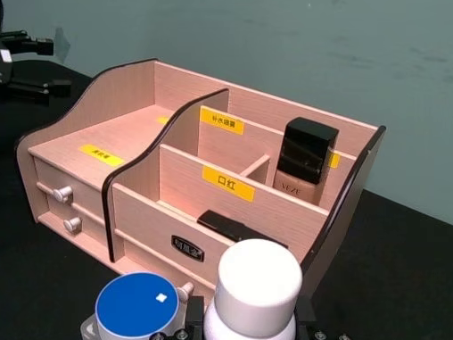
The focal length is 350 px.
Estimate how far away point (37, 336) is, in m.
0.26
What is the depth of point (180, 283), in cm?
29.5
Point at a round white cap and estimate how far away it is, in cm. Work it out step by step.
Location: (259, 286)
Opposite edges: (251, 336), (264, 240)
Apparent size = sqrt((264 - 251)^2 + (336 - 240)^2) = 97 px
True size: about 3.8 cm
Distance = focal length * true size / apparent size = 350 * 3.8 / 97 = 13.7 cm
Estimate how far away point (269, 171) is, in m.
0.33
